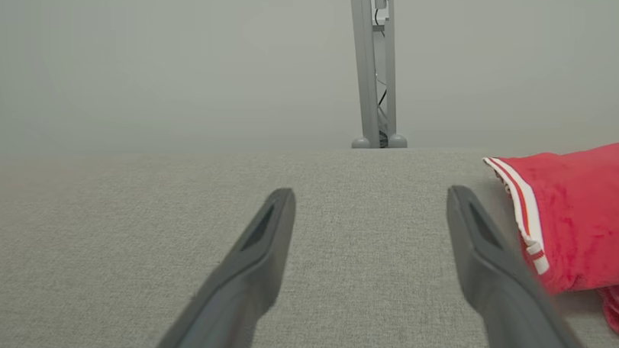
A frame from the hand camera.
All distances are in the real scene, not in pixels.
From point (363,138) to point (430,221) it is 47.0 centimeters.
The camera's distance to point (430,221) comes out to 32.2 centimeters.
The distance from the camera to point (135,347) is 26.8 centimeters.
Comparing point (289,308) and point (336,167), the more distant object is point (336,167).
Checking point (363,138) against point (117,256), the farther from the camera turns out to be point (363,138).
